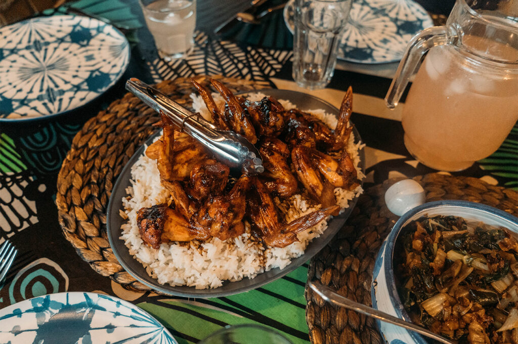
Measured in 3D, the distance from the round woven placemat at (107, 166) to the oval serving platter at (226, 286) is 28.0 cm.
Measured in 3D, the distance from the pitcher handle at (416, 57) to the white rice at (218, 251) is 34.8 cm.
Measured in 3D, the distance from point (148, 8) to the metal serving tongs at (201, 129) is 41.3 cm.
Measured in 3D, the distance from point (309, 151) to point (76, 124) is 41.0 cm.
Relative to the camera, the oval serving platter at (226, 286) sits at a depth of 46.8 cm.
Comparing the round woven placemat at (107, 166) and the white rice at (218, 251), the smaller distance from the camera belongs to the white rice.
